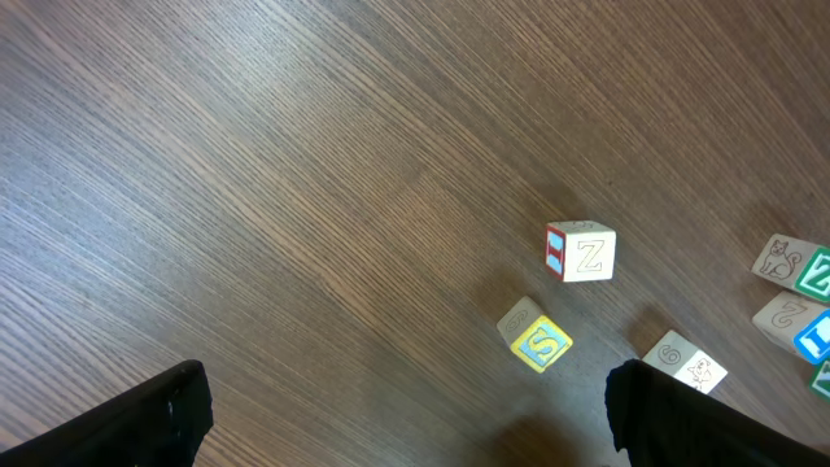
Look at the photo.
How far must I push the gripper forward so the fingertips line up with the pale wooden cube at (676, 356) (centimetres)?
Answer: 14.3 centimetres
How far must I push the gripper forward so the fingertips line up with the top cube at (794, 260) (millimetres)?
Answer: 162 millimetres
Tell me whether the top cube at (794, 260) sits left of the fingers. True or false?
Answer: False
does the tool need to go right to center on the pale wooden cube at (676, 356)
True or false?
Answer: True
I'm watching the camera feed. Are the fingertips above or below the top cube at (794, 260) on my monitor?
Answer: Below
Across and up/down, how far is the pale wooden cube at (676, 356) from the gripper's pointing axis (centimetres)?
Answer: 17.2 centimetres to the right / 12.2 centimetres down
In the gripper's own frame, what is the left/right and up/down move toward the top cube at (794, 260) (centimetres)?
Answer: 24.1 centimetres to the right / 5.9 centimetres down
